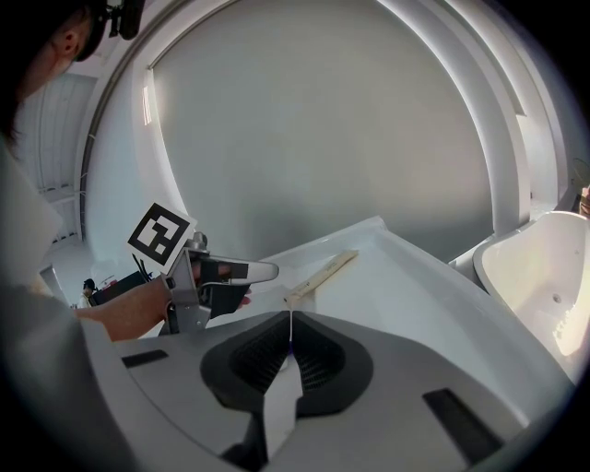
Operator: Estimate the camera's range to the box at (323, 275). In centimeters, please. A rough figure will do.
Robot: Its depth is about 31 cm.
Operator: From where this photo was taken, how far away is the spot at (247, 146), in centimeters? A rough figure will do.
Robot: The camera is 47 cm from the spot at (247, 146).
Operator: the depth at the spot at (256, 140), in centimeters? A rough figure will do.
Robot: It's about 46 cm away.
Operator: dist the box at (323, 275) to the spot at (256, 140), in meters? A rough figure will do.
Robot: 0.52 m or so.
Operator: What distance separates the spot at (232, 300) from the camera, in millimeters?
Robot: It's roughly 198 mm from the lens.
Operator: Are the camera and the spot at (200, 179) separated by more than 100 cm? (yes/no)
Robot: No
